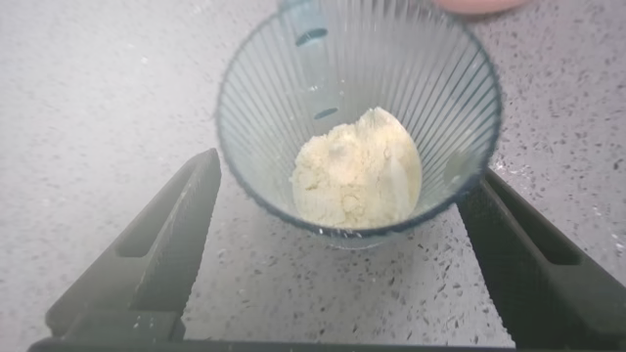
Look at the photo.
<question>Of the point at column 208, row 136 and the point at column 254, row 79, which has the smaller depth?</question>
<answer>the point at column 254, row 79</answer>
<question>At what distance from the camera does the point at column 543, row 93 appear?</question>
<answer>about 20 centimeters</answer>
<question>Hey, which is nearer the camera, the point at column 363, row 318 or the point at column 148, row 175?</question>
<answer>the point at column 363, row 318</answer>
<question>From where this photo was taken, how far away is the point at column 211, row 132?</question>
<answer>about 22 centimeters</answer>
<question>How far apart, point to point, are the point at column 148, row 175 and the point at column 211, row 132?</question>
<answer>about 5 centimeters</answer>
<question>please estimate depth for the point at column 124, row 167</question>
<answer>about 22 centimeters</answer>
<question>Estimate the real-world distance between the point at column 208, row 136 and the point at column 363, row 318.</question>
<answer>about 15 centimeters</answer>
